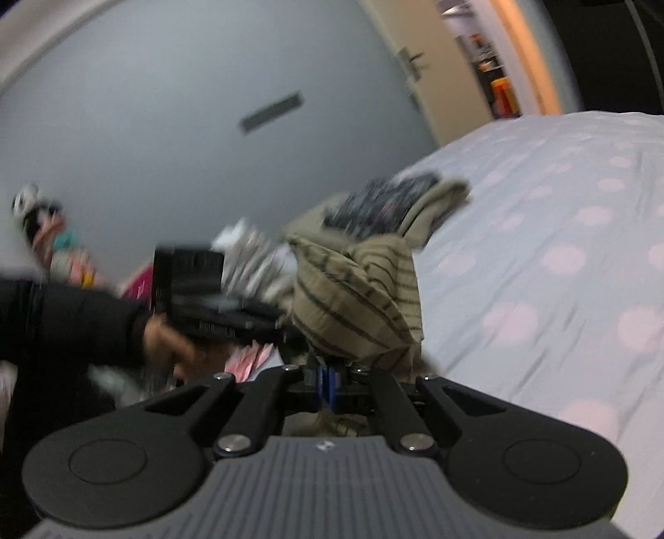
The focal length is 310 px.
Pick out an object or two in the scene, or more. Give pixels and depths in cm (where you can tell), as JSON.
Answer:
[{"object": "striped olive garment", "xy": [353, 299]}, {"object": "door", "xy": [419, 62], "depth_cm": 176.0}, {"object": "blurred clutter", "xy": [46, 232]}]

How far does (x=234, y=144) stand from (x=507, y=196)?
1.522 metres

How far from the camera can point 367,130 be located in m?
1.874

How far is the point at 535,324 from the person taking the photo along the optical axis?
293mm

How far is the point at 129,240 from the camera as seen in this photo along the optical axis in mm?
1524

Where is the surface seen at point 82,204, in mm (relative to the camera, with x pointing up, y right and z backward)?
(463, -1433, -1345)

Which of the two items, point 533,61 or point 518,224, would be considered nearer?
point 518,224

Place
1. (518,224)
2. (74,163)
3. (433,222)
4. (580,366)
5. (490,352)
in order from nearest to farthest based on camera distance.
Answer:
(580,366)
(490,352)
(518,224)
(433,222)
(74,163)

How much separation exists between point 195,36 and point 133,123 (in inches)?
26.05

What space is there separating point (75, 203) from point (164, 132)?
0.686 metres

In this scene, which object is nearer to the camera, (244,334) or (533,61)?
(244,334)

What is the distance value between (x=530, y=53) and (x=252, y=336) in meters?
3.905

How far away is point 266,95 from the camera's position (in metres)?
1.583

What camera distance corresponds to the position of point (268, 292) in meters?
0.618

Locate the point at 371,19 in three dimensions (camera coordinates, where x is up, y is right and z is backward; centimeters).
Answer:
(190.7, 31.2, -161.6)

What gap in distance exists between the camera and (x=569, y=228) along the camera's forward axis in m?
0.381

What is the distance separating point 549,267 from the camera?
34.8cm

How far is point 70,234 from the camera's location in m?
1.355
